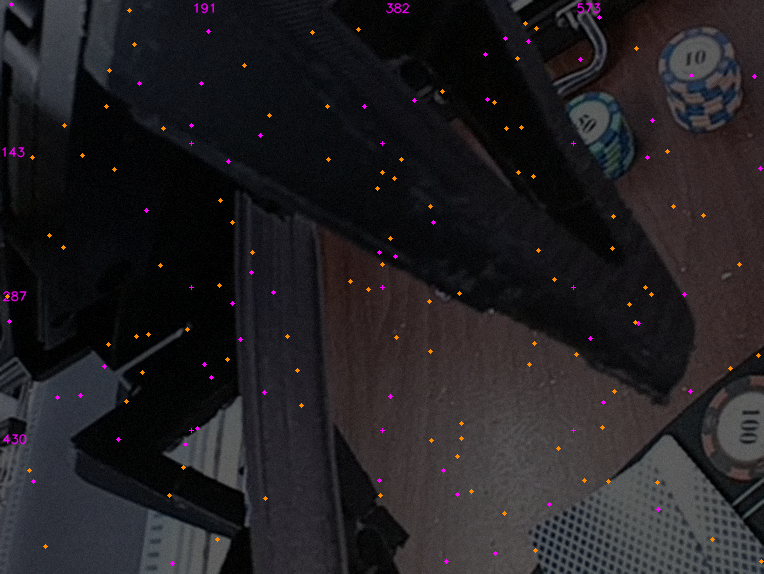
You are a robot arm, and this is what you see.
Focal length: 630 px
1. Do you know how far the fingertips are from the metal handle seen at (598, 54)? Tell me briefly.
About 12.6 in.
